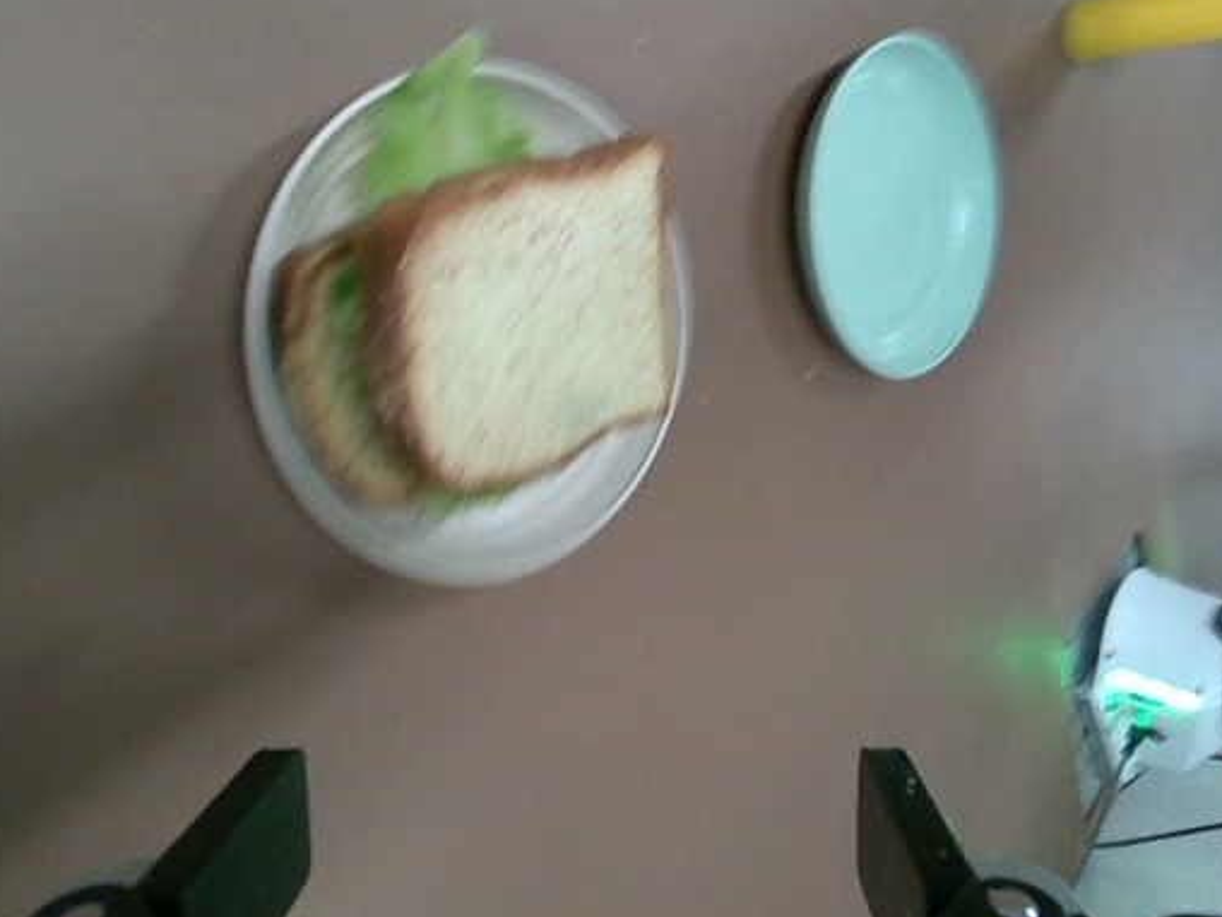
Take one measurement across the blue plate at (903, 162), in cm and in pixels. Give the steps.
Actual size ~ 20.0 cm
Opposite edges: (899, 34), (899, 376)
Size in the image = 376 - 34 = 342 px
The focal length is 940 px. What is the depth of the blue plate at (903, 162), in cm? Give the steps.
Distance from the camera = focal length * actual size / size in the image = 940 * 20.0 / 342 = 55.0 cm
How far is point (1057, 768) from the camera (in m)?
0.86
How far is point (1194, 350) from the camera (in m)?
1.01
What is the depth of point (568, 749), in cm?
44.5
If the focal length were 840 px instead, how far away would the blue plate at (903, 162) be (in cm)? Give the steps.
Distance from the camera = focal length * actual size / size in the image = 840 * 20.0 / 342 = 49.1 cm
